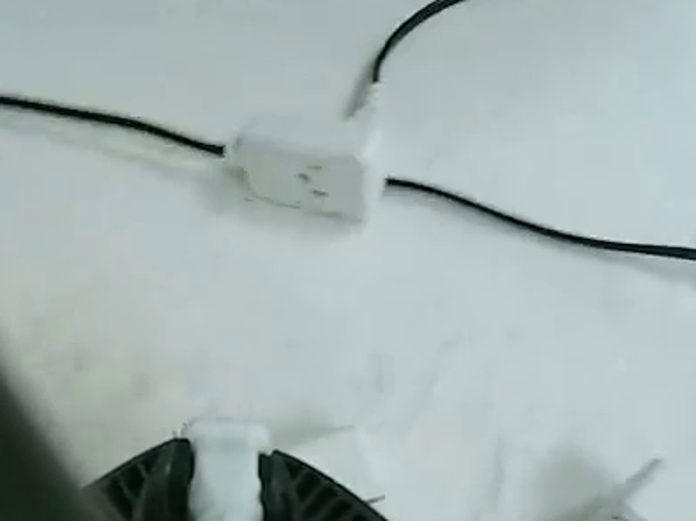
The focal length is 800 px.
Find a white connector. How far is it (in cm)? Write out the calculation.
Pixel: (226, 509)
Endpoints: (189, 513), (261, 520)
Size in the image = √((261 - 189)² + (520 - 513)²) = 72 px
Actual size ≈ 1.0 cm
Distance from the camera = focal length × actual size / size in the image = 800 × 1.0 / 72 = 11.1 cm
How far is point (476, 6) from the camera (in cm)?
33.8
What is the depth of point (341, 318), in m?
0.265
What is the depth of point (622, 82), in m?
0.309
